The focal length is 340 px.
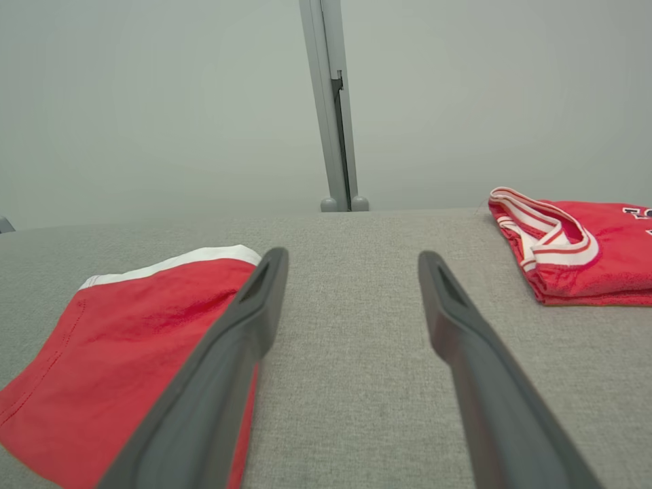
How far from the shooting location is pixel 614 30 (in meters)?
0.470

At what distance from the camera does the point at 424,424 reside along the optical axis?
204 mm

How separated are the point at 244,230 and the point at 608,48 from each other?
646 mm

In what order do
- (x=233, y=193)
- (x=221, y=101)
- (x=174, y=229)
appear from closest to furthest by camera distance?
(x=174, y=229)
(x=221, y=101)
(x=233, y=193)

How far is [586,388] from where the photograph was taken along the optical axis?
0.204 metres

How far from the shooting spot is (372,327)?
10.62 inches

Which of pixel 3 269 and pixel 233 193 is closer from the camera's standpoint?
pixel 3 269

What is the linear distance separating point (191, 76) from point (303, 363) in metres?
0.631

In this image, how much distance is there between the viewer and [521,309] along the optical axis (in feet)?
0.865

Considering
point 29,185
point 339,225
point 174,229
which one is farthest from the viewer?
point 29,185

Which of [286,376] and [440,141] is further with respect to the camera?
[440,141]

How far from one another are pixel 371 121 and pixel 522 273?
0.450 metres

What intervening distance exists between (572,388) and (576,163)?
572mm

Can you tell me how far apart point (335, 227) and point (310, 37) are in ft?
1.244

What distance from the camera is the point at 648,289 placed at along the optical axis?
0.822 feet

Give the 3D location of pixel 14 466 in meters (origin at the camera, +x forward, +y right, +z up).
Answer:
(0.228, -0.208, -0.148)

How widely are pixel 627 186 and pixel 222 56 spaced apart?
829 millimetres

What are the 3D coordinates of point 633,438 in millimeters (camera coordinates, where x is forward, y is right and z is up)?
(176, 182, -116)

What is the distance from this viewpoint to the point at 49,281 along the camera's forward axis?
407 millimetres

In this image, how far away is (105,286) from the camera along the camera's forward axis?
0.912 feet

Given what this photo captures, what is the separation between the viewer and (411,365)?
0.778ft

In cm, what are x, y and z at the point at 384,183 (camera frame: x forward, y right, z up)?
(71.6, 12.7, 13.5)

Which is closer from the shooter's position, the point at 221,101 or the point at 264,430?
the point at 264,430
